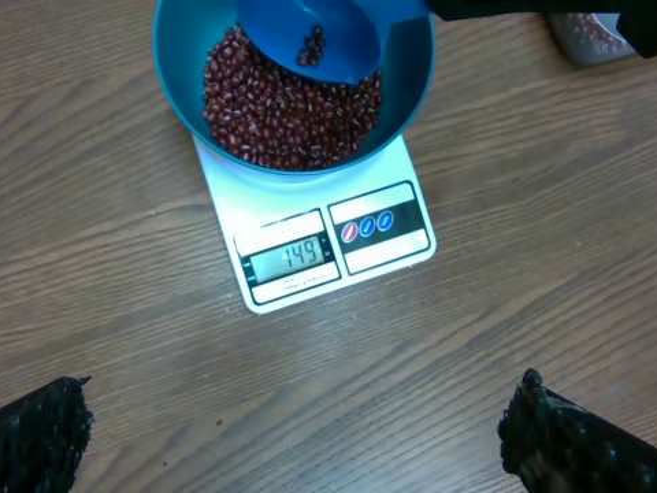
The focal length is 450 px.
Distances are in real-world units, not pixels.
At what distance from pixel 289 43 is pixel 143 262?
0.633 feet

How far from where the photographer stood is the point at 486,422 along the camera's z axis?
0.353 metres

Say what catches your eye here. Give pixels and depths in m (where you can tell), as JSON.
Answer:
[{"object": "white scale", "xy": [331, 240], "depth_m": 0.337}, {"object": "blue bowl", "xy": [179, 95], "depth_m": 0.271}, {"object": "clear tub", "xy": [590, 33]}, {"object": "small blue scoop", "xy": [311, 33], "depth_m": 0.276}]

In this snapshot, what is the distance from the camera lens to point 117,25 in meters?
0.356

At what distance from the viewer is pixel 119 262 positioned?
33.5 cm

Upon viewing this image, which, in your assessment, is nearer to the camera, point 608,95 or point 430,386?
point 430,386

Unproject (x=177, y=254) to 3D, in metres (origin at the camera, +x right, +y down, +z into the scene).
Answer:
(-0.118, 0.006, 0.340)

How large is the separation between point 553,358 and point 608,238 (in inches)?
4.37

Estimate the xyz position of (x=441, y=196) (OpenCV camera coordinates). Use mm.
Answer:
(92, -41, 370)

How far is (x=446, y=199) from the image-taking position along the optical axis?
1.214 ft

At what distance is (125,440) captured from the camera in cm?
32.0

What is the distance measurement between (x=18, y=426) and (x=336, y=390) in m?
0.289

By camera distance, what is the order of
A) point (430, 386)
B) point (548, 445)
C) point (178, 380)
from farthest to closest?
point (430, 386)
point (178, 380)
point (548, 445)

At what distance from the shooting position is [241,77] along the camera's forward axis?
0.303 m

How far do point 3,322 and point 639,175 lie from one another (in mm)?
530

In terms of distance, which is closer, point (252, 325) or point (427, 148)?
point (252, 325)

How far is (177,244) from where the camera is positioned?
34.1cm

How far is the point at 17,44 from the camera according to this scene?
1.132 ft
